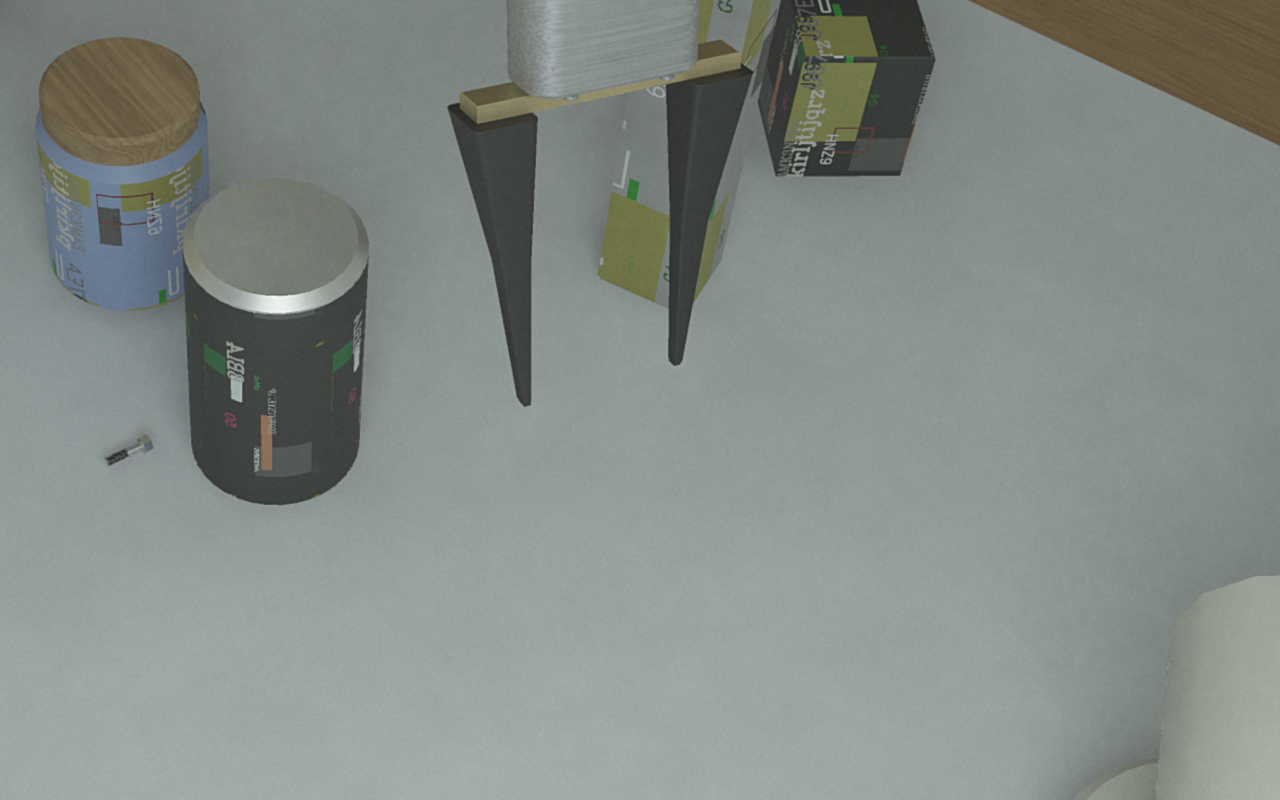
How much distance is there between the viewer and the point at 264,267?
0.784 metres

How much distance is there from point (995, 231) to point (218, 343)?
38.8 centimetres

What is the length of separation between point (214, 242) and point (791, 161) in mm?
320

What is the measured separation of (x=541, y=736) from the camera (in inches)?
32.25

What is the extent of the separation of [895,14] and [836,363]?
0.163 meters

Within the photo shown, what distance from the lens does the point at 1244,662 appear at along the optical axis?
695 mm

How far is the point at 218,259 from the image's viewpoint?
78.4 centimetres

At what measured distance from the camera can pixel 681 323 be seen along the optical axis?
29.92 inches

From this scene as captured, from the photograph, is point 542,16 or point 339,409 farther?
point 339,409

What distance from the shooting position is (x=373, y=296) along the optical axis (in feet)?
3.100

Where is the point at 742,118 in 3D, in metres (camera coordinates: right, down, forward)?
(0.041, -0.113, 0.896)

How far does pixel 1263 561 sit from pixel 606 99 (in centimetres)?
36.4

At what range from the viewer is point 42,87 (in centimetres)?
85.9

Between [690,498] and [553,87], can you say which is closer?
[553,87]

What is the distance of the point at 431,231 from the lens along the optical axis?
97.3cm

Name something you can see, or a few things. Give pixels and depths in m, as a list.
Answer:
- bolt (130, 450): 0.872 m
- can (275, 339): 0.788 m

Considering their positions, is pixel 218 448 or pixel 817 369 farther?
pixel 817 369

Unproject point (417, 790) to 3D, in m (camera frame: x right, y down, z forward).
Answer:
(-0.080, 0.140, 0.798)
